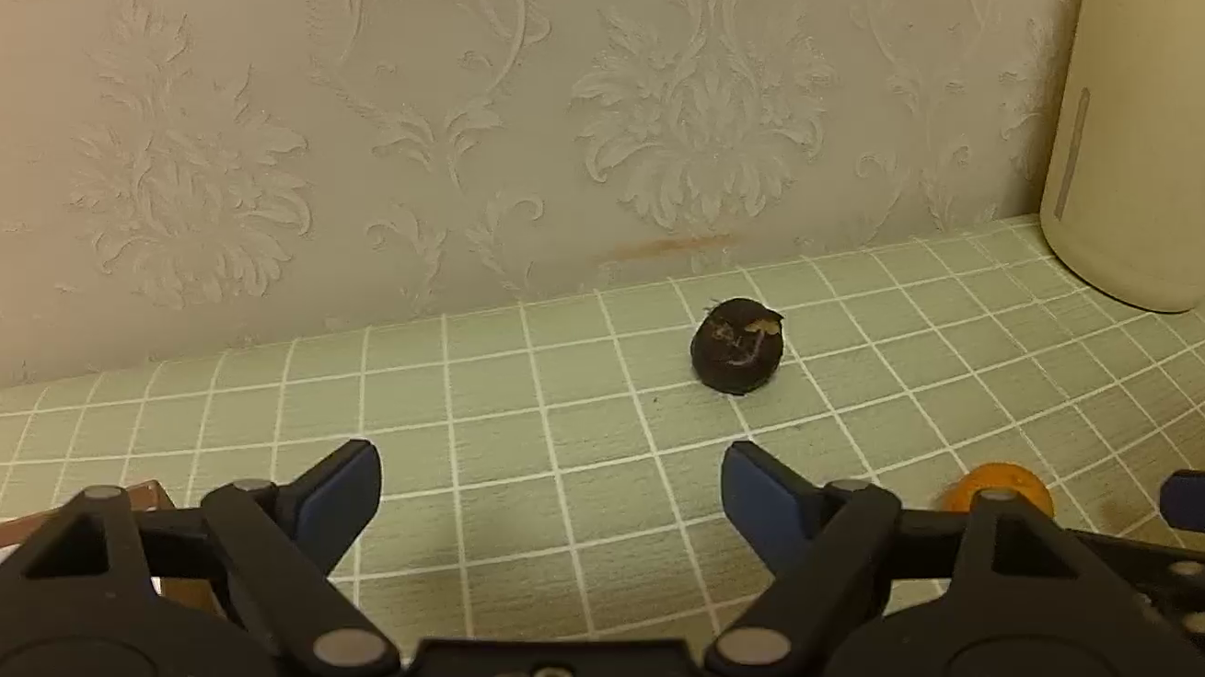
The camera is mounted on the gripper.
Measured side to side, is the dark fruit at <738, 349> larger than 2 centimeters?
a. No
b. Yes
b
